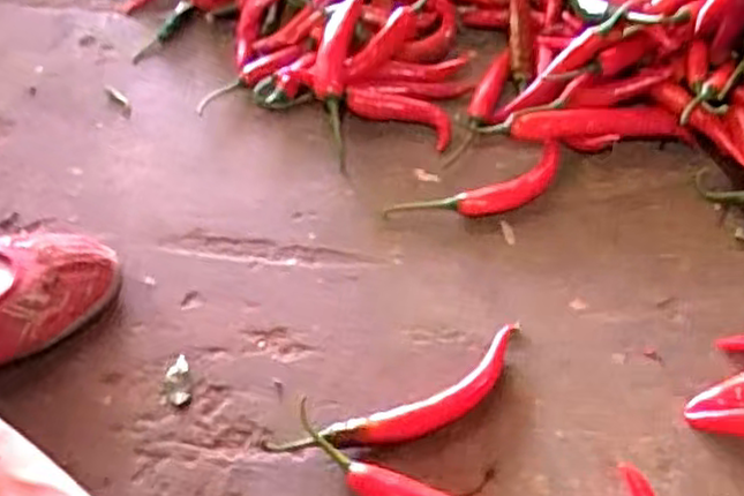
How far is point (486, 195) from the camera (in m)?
0.582
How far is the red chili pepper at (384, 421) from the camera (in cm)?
46.8
